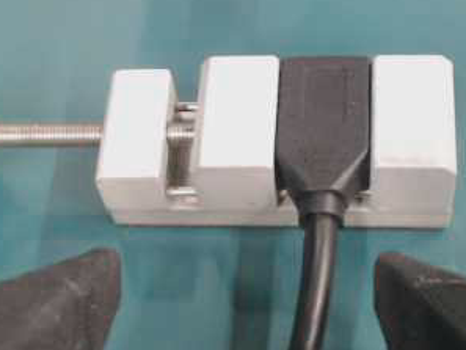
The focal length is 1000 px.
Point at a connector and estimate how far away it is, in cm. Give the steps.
Pixel: (325, 93)
Edges: (277, 139), (369, 141)
Size in pixels = √((369 − 277)² + (141 − 139)²) = 92 px
True size ≈ 1.5 cm
Distance = focal length × true size ÷ size in pixels = 1000 × 1.5 ÷ 92 = 16.3 cm
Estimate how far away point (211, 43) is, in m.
0.21
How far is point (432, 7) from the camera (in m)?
0.21
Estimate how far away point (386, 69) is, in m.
0.17
